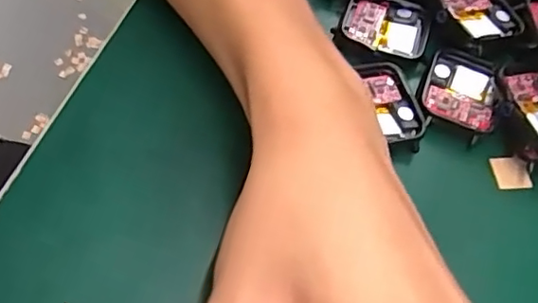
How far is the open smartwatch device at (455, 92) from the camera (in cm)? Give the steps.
Edges: (421, 83), (496, 117)
True size ≈ 3.9 cm
Apparent size = √((496 - 421)² + (117 - 83)²) = 82 px
Focal length ≈ 580 px
Depth = focal length · true size / apparent size = 580 · 3.9 / 82 = 27.6 cm
